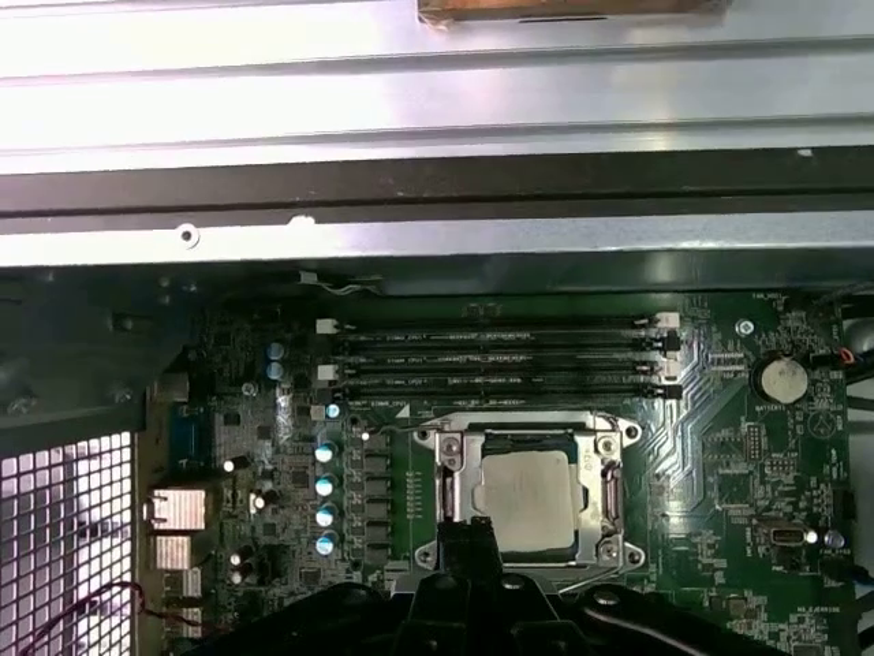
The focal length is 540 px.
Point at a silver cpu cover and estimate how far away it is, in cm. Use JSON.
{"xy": [541, 472], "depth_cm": 23.7}
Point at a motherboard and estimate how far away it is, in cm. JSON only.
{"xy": [647, 443], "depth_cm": 24.3}
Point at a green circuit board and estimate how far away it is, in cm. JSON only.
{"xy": [729, 463], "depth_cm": 24.1}
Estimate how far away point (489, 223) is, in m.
0.101
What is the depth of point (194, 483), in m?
0.231
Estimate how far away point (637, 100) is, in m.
0.275
